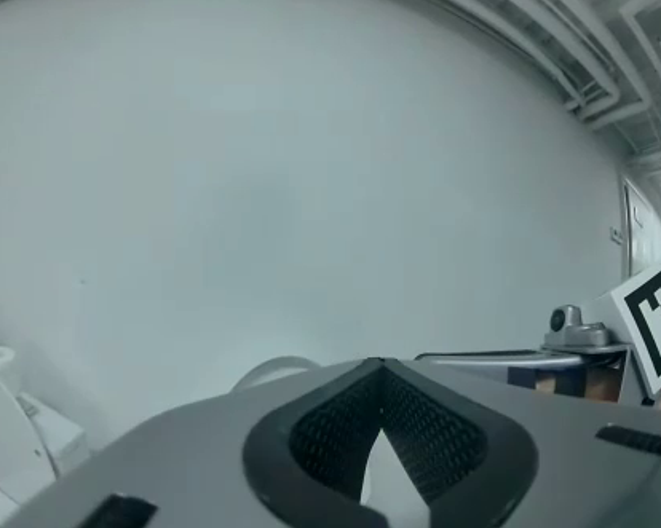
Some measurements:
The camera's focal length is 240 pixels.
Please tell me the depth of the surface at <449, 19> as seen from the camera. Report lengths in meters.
0.775 meters

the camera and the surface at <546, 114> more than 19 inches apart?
yes

